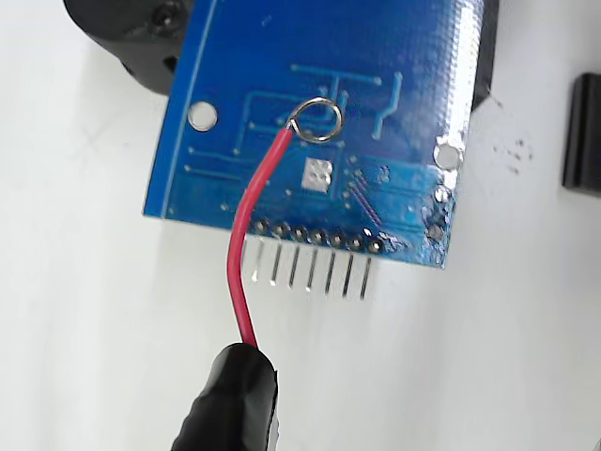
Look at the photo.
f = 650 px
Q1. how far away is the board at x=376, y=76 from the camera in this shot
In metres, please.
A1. 0.187

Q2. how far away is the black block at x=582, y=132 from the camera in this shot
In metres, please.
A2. 0.254

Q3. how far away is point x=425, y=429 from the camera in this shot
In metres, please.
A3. 0.258

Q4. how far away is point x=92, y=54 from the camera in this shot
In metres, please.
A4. 0.278

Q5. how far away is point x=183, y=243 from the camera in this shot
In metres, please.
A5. 0.268

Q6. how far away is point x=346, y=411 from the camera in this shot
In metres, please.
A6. 0.260

